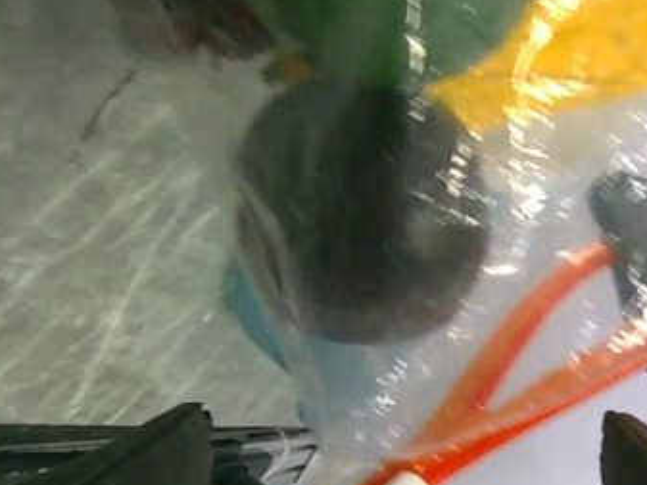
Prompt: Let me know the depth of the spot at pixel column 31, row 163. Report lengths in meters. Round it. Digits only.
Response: 0.26

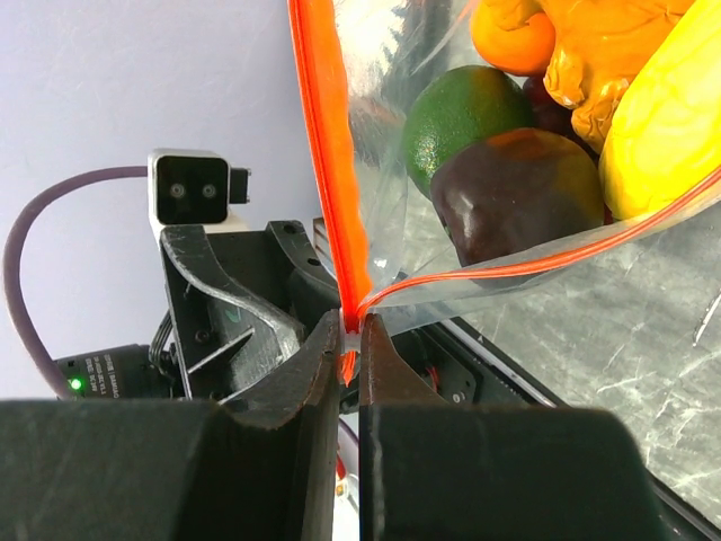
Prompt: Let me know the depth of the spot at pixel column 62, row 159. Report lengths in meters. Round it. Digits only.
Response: 0.52

